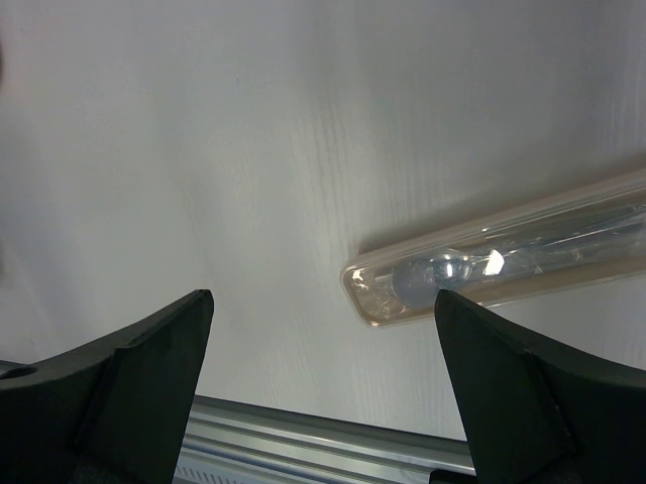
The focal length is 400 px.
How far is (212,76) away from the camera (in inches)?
9.90

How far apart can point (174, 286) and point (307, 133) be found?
193 millimetres

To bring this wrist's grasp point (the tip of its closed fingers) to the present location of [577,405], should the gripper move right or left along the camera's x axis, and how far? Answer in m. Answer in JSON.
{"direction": "right", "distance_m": 0.044}

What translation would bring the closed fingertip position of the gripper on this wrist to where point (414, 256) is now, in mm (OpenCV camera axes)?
(54, -13, 87)

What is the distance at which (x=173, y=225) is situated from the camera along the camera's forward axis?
1.047ft

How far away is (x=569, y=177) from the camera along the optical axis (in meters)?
0.205

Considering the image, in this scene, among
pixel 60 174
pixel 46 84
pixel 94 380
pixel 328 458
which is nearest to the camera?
pixel 94 380

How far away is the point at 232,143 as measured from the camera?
0.878 feet

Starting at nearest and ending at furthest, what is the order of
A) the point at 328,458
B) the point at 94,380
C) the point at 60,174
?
the point at 94,380, the point at 60,174, the point at 328,458

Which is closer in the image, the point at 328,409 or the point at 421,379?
the point at 421,379

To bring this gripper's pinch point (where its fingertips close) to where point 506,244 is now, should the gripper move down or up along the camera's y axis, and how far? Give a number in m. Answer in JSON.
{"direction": "up", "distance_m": 0.020}

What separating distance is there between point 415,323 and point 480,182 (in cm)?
10.9

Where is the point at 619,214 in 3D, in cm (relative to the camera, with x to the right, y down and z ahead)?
(14.6, -1.6, 19.5)

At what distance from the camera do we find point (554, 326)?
0.792 feet

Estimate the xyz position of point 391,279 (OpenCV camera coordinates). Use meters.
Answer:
(0.040, 0.021, 0.247)

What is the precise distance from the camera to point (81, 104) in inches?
11.80

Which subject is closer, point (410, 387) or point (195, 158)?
point (195, 158)

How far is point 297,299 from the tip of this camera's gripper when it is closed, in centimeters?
16.0

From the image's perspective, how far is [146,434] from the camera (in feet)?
0.314

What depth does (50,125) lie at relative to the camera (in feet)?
1.051

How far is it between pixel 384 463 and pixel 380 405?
0.069 m

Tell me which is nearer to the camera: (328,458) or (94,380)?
(94,380)

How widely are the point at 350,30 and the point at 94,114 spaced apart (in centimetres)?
21.0

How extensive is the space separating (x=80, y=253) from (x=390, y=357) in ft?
1.009

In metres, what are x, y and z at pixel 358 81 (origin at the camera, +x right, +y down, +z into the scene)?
(0.018, -0.093, 0.222)

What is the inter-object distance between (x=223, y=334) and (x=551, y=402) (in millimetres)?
315

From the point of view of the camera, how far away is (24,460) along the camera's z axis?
6.1cm
